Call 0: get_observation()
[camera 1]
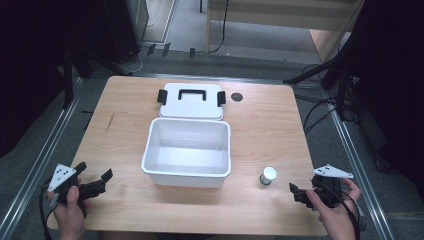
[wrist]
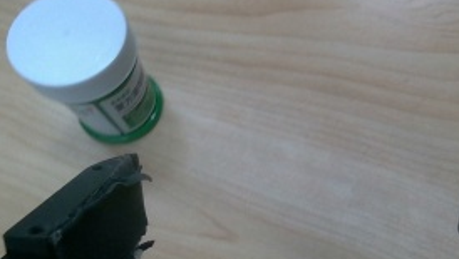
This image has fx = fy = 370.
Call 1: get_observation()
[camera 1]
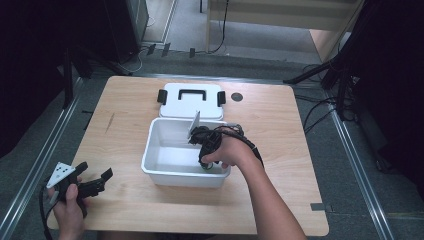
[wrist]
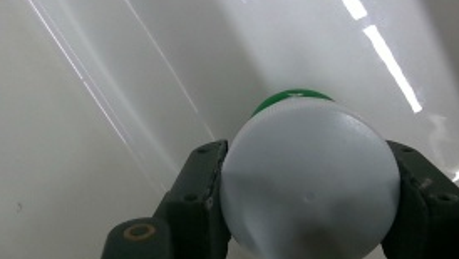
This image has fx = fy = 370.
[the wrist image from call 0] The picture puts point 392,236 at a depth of 14 cm.
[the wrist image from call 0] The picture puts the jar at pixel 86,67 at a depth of 13 cm.
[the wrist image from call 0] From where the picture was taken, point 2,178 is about 17 cm away.
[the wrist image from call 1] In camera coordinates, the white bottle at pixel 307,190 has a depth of 8 cm.
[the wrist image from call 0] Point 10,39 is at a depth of 13 cm.
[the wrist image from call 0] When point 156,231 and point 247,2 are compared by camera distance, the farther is point 247,2.
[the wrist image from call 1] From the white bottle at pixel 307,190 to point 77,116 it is 11 cm.
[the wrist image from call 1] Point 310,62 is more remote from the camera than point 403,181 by 6 cm.
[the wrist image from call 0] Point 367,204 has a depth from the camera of 15 cm.
